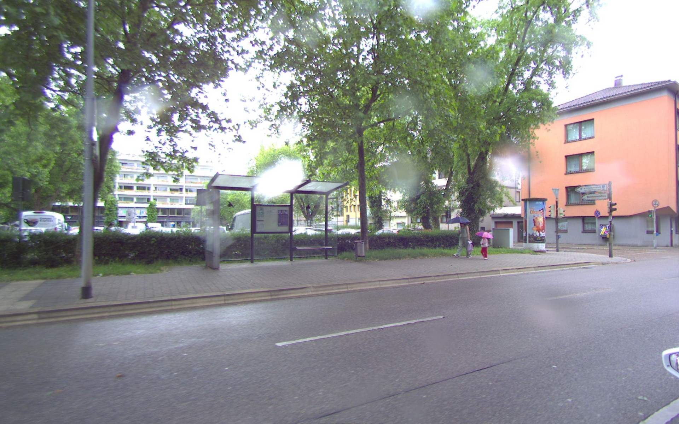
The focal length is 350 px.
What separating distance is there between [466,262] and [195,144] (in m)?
10.1

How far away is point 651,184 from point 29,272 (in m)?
36.8

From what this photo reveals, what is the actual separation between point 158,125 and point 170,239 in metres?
5.23

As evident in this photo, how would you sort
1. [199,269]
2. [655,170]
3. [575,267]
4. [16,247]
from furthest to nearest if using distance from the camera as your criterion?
[655,170], [575,267], [16,247], [199,269]

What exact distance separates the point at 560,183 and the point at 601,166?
346 centimetres

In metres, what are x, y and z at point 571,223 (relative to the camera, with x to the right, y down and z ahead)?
(20.94, 0.75, 31.77)

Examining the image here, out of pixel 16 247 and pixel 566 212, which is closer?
pixel 16 247

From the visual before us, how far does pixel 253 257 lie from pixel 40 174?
3846 cm

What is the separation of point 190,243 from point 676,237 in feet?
122

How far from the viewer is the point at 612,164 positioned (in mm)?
28976

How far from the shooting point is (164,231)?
41.8ft

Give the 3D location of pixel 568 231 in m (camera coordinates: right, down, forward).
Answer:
(20.76, 1.54, 31.98)

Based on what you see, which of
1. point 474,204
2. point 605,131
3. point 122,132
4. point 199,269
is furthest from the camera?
point 605,131

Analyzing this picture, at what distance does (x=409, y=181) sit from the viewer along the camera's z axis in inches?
1023

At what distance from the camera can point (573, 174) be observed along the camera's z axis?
31431mm

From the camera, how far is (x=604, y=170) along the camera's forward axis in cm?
2939

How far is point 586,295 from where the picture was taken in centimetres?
755

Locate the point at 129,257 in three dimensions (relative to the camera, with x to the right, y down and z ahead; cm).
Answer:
(-740, 144, 1214)

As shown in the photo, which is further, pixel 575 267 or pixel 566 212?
pixel 566 212

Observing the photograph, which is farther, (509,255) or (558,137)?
(558,137)

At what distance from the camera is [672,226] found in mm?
28992

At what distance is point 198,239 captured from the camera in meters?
13.2

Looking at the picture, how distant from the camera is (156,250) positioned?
1235 centimetres
